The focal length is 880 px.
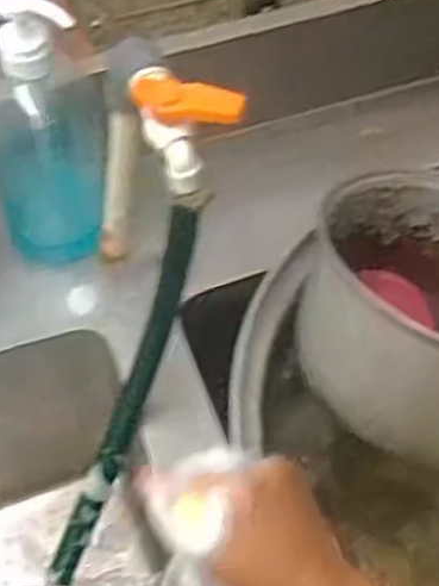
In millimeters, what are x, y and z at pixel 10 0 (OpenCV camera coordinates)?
(-136, -188, 579)

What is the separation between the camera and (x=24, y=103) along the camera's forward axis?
652mm

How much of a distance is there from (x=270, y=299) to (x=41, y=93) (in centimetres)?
22.9

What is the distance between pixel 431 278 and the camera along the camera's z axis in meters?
0.808

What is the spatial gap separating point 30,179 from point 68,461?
28.1 centimetres

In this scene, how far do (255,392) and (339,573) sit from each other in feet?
0.653

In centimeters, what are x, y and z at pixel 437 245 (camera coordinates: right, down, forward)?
(19.2, -4.0, 78.7)

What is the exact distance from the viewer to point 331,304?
625mm

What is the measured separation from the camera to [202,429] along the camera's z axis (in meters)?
0.681

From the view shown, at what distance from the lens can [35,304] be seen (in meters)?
0.744

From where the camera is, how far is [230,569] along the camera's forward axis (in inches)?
18.43

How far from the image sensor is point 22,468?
2.759 feet

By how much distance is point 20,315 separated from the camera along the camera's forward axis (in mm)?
742

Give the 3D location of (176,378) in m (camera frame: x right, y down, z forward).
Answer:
(-0.035, 0.069, 0.702)

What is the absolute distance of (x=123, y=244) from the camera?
0.738 m

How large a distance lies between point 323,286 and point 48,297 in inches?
9.80

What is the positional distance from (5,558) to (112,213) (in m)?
0.444
